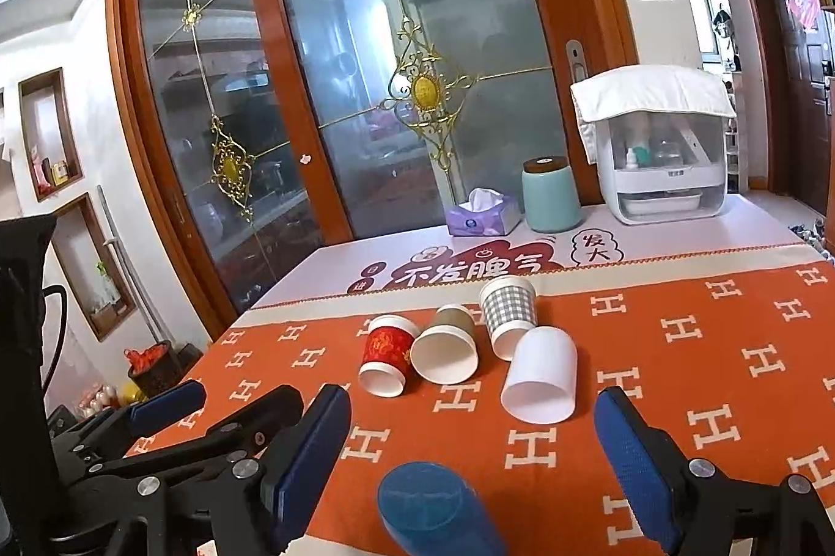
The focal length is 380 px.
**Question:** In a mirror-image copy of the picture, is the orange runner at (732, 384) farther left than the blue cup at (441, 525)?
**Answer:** yes

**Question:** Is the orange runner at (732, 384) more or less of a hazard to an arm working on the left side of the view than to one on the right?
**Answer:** less

